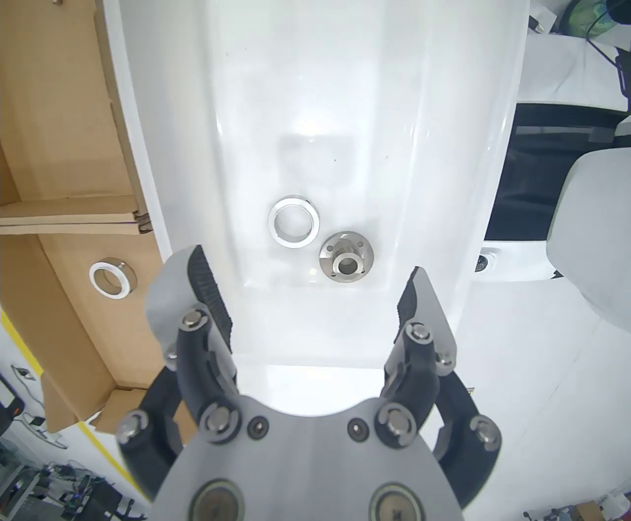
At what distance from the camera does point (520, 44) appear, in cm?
Around 16.1cm
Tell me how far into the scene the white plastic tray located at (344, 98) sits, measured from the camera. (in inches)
Around 7.4in
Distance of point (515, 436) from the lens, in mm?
Around 1521mm
